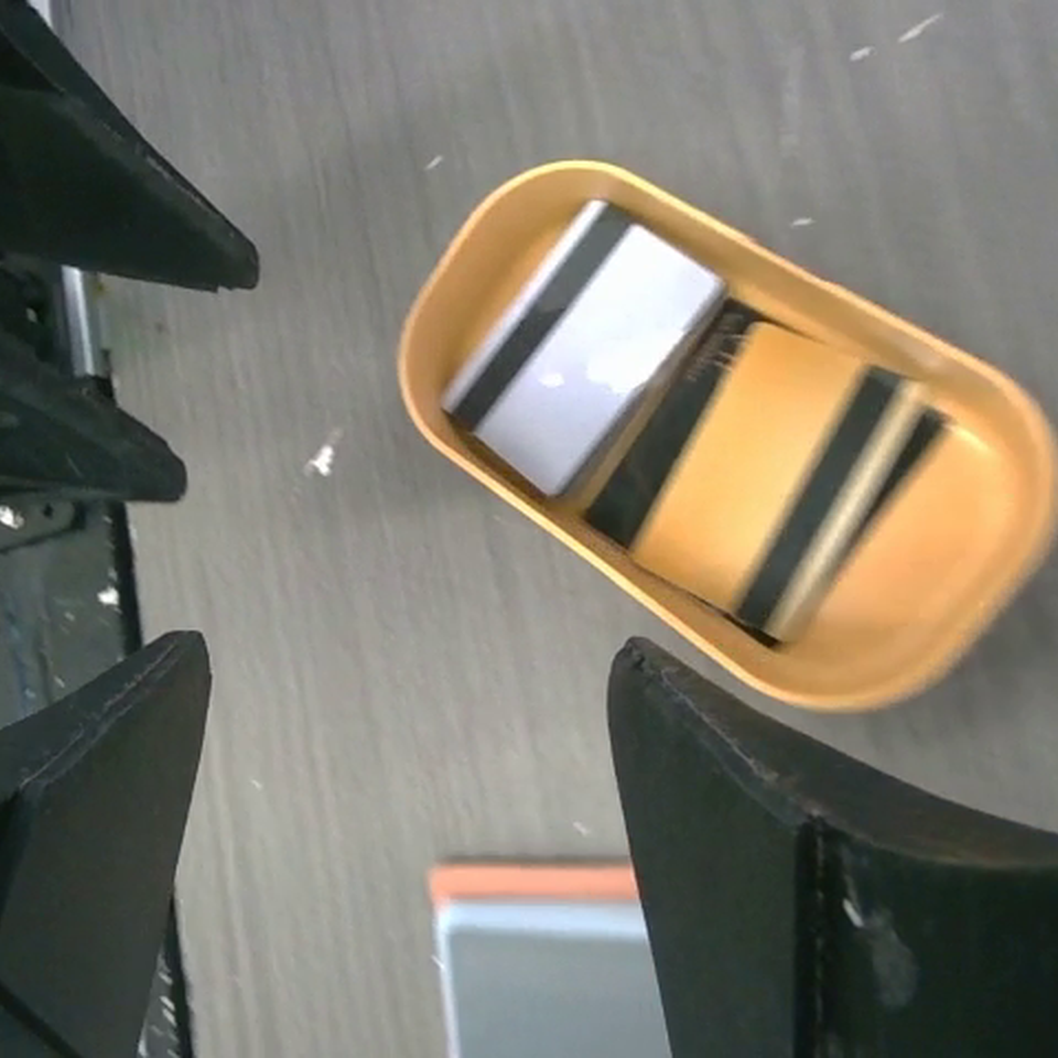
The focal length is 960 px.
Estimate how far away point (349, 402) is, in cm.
37.1
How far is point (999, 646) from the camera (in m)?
0.270
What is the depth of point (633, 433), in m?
0.310
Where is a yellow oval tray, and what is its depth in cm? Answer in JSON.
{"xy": [935, 571], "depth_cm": 27.6}
